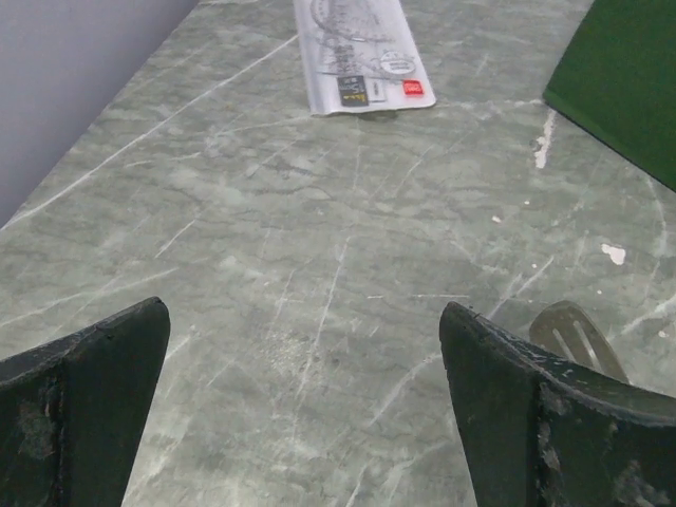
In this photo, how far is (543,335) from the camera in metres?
0.214

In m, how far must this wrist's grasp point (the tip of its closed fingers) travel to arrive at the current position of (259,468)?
0.084

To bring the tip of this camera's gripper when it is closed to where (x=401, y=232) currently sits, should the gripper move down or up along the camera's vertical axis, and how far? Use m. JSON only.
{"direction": "up", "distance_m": 0.030}

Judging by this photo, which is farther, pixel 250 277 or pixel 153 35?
pixel 153 35

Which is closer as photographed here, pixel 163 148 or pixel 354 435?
pixel 354 435

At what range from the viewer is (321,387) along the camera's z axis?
0.207 m

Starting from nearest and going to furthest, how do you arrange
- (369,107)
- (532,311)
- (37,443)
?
(37,443), (532,311), (369,107)

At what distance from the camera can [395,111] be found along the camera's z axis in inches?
11.80

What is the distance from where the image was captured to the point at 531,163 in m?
0.279

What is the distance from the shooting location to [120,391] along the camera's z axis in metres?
0.112

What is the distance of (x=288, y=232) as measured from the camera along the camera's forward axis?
0.820ft

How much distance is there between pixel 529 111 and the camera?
0.303 metres

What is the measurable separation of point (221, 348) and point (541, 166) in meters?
0.212

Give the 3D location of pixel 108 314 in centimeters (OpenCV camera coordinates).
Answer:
(-11.5, 3.0, 22.3)

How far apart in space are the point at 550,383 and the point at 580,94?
25.2cm

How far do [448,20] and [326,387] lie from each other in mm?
295

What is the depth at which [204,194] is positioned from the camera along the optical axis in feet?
0.861

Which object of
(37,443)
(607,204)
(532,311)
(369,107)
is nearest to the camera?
(37,443)

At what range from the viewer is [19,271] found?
0.234m

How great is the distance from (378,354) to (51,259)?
0.181m

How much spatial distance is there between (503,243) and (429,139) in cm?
8.3

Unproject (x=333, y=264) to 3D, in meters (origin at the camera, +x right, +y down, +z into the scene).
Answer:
(-0.003, 0.006, 0.241)

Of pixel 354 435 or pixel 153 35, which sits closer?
pixel 354 435

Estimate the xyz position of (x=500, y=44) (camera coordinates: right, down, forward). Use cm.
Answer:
(11.9, -15.3, 33.8)

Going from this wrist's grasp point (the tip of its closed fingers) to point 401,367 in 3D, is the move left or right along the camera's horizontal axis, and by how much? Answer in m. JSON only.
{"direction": "right", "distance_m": 0.042}

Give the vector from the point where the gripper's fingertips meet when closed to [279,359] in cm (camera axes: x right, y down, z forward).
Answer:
(-1.5, 3.1, 6.4)

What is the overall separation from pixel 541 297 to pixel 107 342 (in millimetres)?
202
